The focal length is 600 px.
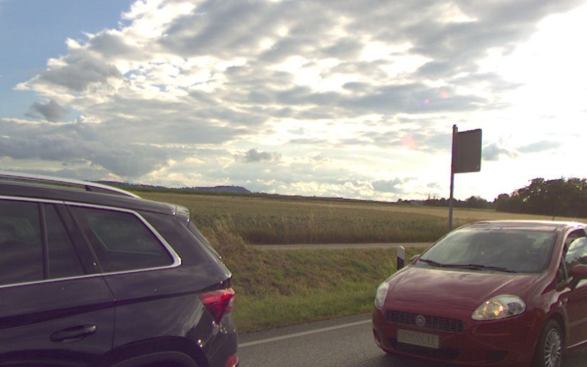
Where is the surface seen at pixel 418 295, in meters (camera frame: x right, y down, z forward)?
(1.16, 1.04, 6.03)

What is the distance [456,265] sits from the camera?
660 cm

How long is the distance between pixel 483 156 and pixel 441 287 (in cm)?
1001

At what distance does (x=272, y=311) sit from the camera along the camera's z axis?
870cm

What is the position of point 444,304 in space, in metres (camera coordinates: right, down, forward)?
(1.34, 1.07, 5.79)

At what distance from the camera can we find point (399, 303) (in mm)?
6099

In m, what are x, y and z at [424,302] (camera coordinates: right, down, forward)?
(1.19, 1.07, 5.89)

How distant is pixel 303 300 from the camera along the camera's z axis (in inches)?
415

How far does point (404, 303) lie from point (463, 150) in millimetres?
10731

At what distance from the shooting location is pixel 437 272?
6420mm

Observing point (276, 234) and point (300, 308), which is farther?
point (276, 234)

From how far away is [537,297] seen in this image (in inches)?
229

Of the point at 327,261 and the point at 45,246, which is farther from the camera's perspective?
the point at 327,261

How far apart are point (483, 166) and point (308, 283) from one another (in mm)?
5061

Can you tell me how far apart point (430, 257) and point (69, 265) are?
5.34m

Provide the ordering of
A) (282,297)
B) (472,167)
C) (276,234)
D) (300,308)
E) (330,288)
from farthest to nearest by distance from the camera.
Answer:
1. (276,234)
2. (472,167)
3. (330,288)
4. (282,297)
5. (300,308)

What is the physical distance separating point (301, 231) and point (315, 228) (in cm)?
90

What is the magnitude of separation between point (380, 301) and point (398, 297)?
1.15 feet

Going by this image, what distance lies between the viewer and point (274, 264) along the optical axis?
14.5 m

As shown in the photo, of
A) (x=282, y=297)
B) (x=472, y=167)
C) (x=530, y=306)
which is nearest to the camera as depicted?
(x=530, y=306)

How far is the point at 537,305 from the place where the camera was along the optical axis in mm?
5755

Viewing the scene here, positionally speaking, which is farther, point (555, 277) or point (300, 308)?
point (300, 308)

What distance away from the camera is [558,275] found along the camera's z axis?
6166 mm
